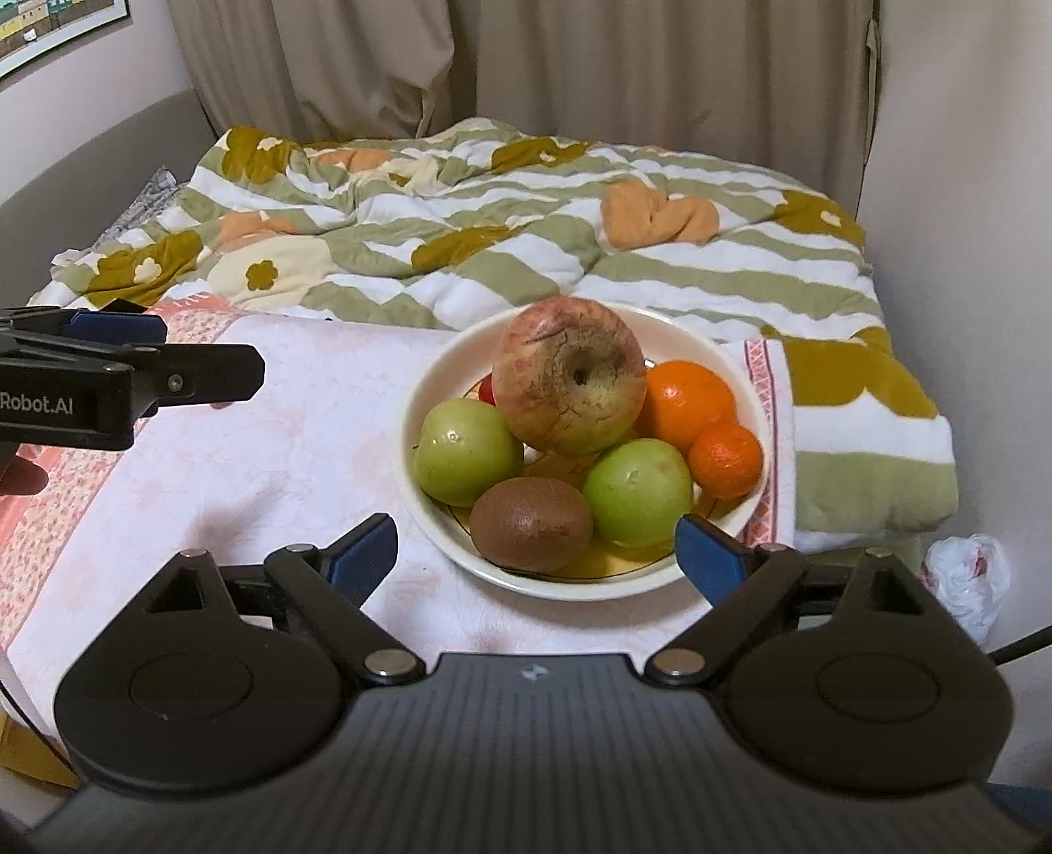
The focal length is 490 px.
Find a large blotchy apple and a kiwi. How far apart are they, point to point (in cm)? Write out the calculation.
Large blotchy apple: at (569, 375), depth: about 20.4 cm
Kiwi: at (531, 524), depth: about 19.0 cm
Difference across the image: about 6.2 cm
Depth difference = 20.4 - 19.0 = 1.4 cm
Straight-line distance = sqrt(difference across the image^2 + depth difference^2) = sqrt(6.2^2 + 1.4^2) = 6.4 cm
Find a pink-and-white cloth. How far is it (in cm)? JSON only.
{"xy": [263, 460], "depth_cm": 29.1}
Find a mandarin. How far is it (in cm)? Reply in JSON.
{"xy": [725, 458], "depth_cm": 20.9}
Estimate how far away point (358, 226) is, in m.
0.907
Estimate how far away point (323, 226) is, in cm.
92.1
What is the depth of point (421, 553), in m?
0.244
